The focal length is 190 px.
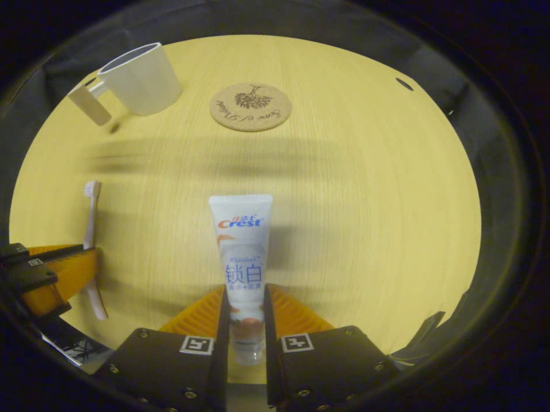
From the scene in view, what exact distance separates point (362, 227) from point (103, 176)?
30.7cm

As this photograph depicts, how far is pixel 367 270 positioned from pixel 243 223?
5.49 inches

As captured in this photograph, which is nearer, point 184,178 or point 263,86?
point 184,178

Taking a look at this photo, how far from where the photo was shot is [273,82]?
0.714 feet

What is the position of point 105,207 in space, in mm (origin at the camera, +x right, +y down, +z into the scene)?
(-192, -4, 153)

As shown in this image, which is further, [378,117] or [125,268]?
[378,117]

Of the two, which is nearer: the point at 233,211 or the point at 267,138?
the point at 233,211

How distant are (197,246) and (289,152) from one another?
0.451 ft

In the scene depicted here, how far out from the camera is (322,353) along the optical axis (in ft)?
0.173

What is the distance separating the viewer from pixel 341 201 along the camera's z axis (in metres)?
0.179

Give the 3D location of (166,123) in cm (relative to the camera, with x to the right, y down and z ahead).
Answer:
(-12.6, -12.2, 18.5)

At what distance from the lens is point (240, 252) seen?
0.368ft

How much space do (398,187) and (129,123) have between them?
1.179 ft

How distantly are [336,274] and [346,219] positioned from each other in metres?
0.060

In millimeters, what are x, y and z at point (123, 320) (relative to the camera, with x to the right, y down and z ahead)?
(-169, 150, 123)

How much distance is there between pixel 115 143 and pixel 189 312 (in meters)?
0.252

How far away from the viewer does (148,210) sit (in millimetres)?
158

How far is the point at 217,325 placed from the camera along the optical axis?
7.8cm

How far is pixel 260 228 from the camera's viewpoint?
11.7cm

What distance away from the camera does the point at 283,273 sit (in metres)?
0.158

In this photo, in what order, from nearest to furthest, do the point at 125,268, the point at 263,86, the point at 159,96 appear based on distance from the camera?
the point at 125,268 < the point at 159,96 < the point at 263,86

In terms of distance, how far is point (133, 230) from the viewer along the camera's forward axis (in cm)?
15.1

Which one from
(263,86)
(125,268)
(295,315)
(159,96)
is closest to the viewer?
(295,315)
